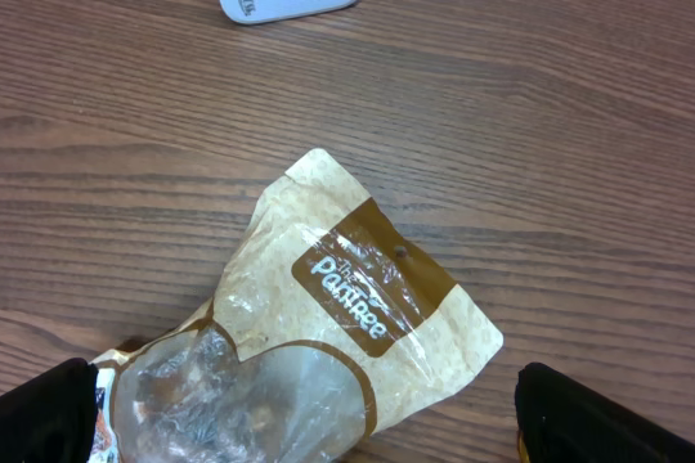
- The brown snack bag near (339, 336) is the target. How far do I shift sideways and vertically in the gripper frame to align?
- right: 11 mm, down: 74 mm
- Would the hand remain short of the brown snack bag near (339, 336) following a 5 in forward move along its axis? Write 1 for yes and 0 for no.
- 0
